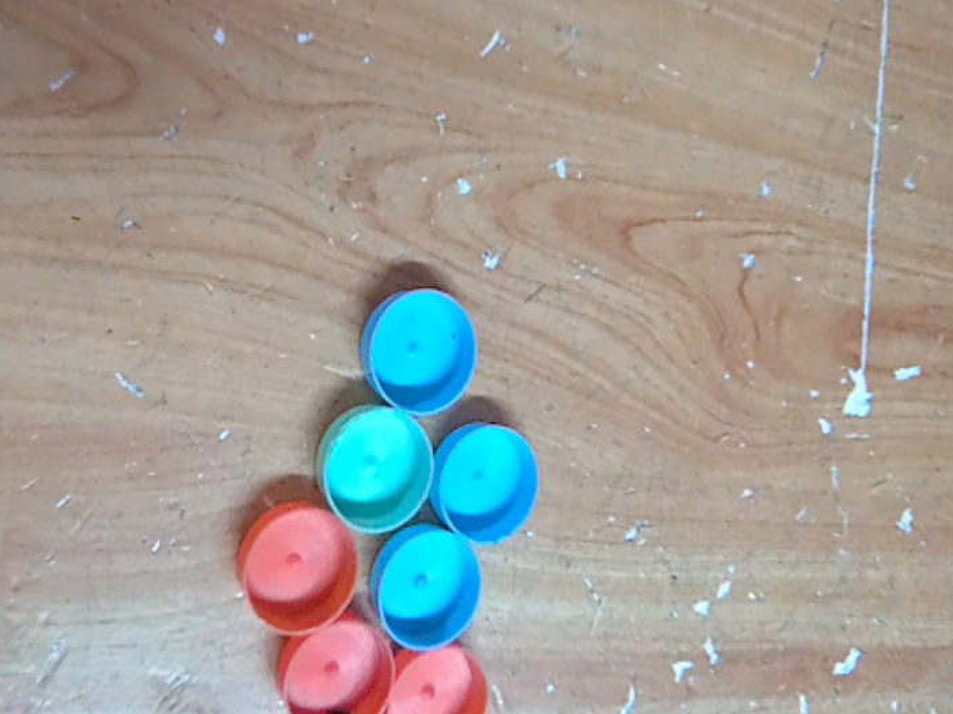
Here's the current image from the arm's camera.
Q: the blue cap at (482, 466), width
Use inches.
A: about 1.0 inches
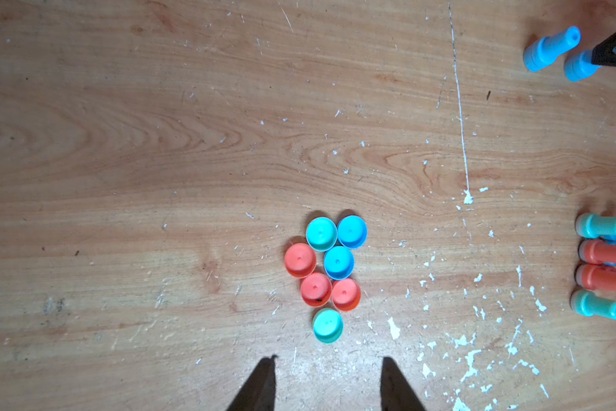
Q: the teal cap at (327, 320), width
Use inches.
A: about 1.0 inches
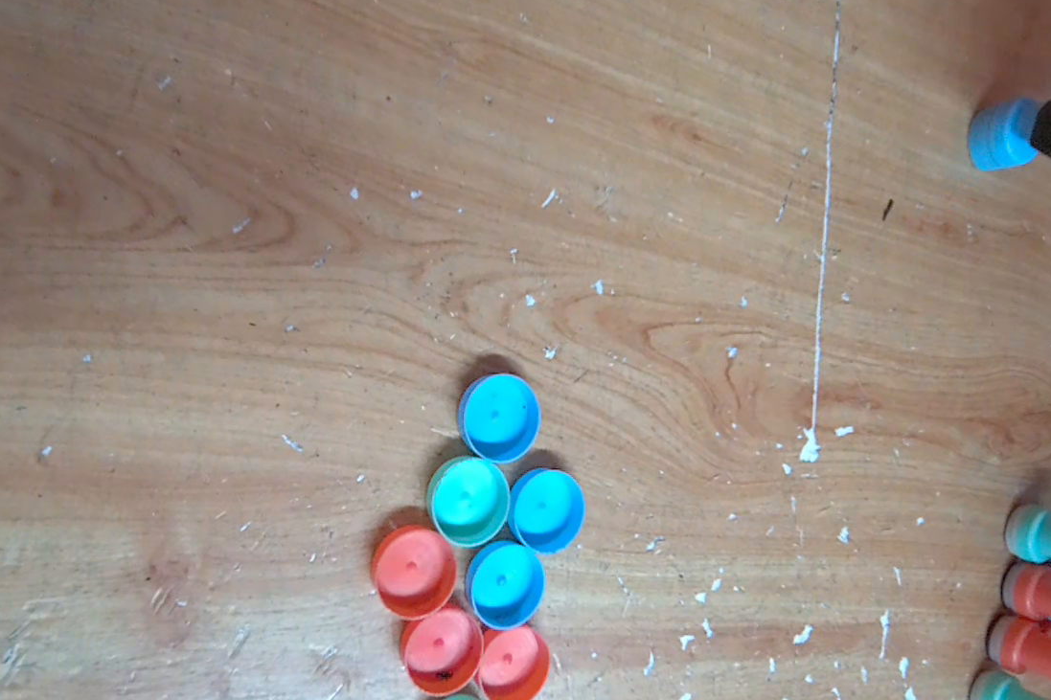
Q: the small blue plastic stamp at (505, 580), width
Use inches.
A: about 1.1 inches
